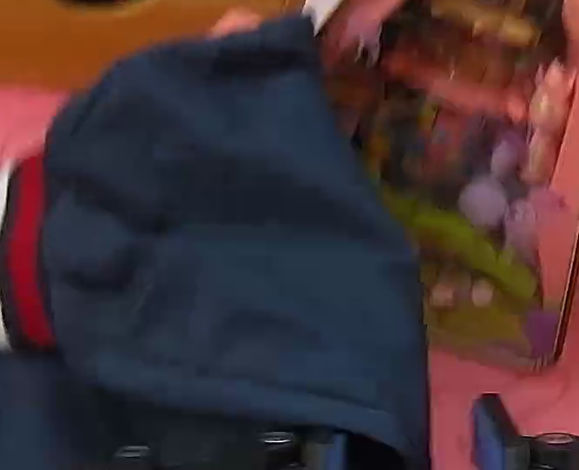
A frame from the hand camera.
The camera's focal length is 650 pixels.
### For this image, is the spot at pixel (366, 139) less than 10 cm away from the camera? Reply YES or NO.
NO

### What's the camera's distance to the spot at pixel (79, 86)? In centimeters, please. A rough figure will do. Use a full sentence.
The spot at pixel (79, 86) is at a depth of 36 cm.

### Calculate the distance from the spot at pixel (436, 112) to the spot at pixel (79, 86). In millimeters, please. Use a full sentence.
The vector from the spot at pixel (436, 112) to the spot at pixel (79, 86) has a length of 218 mm.

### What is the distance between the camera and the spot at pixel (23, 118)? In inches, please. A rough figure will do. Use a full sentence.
The camera is separated from the spot at pixel (23, 118) by 13 in.

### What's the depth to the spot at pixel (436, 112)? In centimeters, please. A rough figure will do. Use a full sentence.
Looking through the camera, the spot at pixel (436, 112) is about 24 cm away.

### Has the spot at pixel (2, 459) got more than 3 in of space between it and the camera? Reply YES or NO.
YES

